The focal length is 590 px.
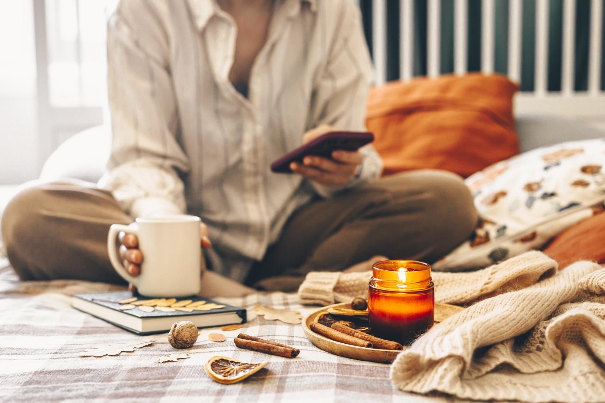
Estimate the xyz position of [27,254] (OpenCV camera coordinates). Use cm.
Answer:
(-45, 9, 98)

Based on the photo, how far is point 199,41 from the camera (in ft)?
3.73

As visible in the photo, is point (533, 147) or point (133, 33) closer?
point (133, 33)

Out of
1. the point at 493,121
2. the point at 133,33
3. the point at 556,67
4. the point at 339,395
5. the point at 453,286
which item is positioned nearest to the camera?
the point at 339,395

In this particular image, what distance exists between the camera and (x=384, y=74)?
218 cm

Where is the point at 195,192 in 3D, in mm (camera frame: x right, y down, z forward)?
(-216, -19, 1200)

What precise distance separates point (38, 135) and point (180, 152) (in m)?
1.53

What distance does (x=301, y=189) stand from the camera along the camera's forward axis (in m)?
1.26

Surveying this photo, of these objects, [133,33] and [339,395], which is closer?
[339,395]

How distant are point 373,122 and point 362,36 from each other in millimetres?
470

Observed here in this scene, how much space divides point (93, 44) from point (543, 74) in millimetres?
1838

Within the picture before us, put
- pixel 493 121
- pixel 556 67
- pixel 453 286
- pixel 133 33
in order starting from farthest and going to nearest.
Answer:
pixel 556 67 → pixel 493 121 → pixel 133 33 → pixel 453 286

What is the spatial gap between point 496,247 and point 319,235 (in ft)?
1.11

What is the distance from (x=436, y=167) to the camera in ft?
5.18

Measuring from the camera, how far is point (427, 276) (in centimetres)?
62

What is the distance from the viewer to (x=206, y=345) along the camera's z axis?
667 millimetres

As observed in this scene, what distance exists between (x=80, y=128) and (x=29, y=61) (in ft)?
2.39

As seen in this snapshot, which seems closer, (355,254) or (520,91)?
(355,254)

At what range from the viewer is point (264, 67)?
3.82ft

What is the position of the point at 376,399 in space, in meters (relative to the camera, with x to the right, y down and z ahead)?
(0.06, 0.17, 0.51)

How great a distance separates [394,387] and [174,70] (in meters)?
0.81

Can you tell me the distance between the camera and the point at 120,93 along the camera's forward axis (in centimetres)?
110

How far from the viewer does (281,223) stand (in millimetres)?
1209
